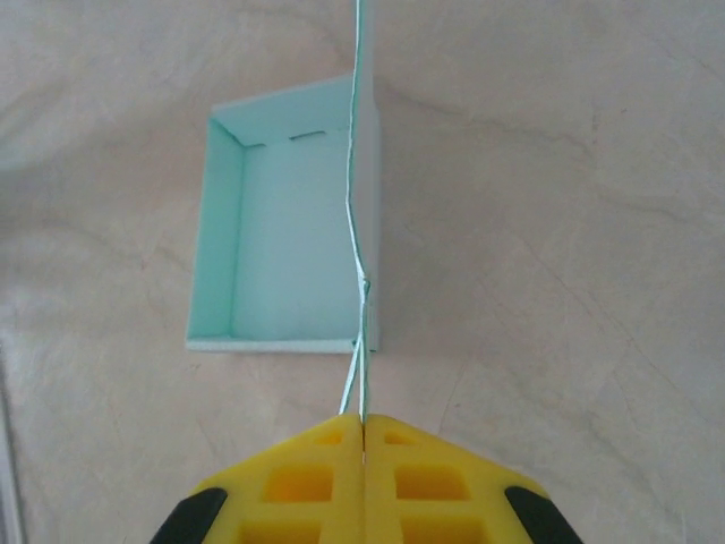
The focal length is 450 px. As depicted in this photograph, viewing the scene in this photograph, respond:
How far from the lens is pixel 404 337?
0.25m

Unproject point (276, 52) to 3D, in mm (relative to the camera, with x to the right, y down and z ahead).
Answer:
(-60, -164, 329)

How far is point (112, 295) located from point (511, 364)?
0.926 feet

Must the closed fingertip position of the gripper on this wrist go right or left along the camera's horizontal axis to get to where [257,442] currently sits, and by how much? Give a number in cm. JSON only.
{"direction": "left", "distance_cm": 6.1}

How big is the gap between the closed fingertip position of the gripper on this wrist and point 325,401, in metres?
0.17

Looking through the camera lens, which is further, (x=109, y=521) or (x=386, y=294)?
(x=109, y=521)

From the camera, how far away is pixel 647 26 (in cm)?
24.4

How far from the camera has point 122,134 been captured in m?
0.37

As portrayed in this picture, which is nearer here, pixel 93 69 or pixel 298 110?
pixel 298 110

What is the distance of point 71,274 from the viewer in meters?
0.35

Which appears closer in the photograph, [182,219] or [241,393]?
[241,393]

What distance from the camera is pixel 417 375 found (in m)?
0.24

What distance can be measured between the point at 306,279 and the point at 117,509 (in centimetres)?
19.5

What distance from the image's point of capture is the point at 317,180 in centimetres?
29.0

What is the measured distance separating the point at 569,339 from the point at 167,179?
0.970ft

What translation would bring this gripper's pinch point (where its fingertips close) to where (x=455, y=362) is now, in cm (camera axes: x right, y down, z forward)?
(5.1, 1.2, 14.5)

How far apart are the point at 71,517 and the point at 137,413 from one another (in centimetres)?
8.3

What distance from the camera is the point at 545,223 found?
0.24 metres

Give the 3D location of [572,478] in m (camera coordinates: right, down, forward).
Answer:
(0.102, 0.097, 0.208)

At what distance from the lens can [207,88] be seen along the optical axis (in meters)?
0.34

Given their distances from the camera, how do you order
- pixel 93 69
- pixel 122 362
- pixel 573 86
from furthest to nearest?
pixel 93 69 → pixel 122 362 → pixel 573 86

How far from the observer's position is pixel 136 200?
34.4 centimetres

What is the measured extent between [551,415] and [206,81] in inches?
13.13

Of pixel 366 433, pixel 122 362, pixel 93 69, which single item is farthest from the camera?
pixel 93 69

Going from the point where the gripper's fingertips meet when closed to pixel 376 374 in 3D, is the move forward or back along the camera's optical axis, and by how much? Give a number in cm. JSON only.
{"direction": "forward", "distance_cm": 15.8}

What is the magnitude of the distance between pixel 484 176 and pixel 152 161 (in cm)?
25.3

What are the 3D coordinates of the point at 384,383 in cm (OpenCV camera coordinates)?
(1.5, 6.1, 24.8)
